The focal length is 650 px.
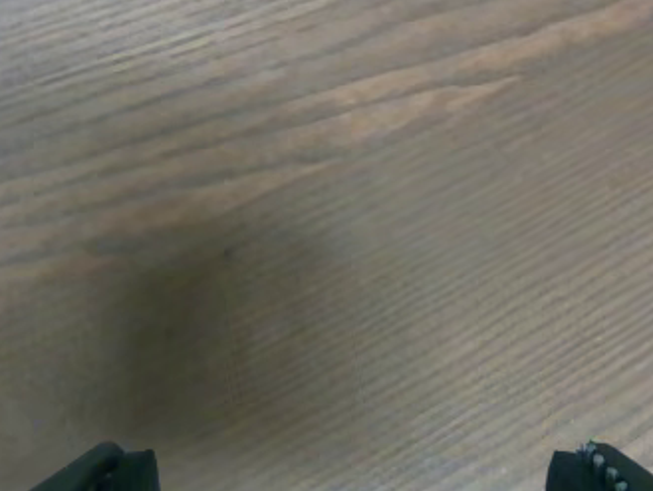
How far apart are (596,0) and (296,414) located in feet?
0.852

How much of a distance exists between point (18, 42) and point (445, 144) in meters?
0.194

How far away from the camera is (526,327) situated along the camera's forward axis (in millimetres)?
257

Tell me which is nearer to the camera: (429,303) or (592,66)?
(429,303)

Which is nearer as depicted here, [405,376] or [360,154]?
[405,376]

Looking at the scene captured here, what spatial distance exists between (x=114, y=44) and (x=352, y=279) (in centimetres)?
15.2

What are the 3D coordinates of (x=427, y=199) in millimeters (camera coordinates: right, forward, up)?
(44, 276, 20)

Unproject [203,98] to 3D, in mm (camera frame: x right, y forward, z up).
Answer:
(-54, 287, 64)

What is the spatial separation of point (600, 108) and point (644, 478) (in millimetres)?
260

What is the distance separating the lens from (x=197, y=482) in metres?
0.225

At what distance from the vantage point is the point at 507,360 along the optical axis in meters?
0.250

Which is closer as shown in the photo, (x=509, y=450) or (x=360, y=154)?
(x=509, y=450)

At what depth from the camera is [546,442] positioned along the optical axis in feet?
0.784

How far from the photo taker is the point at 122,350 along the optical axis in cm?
24.1

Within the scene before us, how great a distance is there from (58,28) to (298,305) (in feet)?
0.552

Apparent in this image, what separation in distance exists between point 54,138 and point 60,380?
0.102 metres

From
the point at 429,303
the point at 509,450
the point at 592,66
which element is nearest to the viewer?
the point at 509,450

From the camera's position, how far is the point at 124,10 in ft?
0.990

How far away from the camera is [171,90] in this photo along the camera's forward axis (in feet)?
0.941

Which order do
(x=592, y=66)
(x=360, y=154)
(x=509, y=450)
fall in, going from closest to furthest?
(x=509, y=450) → (x=360, y=154) → (x=592, y=66)

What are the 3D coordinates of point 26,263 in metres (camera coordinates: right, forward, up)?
(-0.114, 0.251, -0.007)

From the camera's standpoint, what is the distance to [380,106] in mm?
292

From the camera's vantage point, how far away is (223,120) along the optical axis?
28.3cm
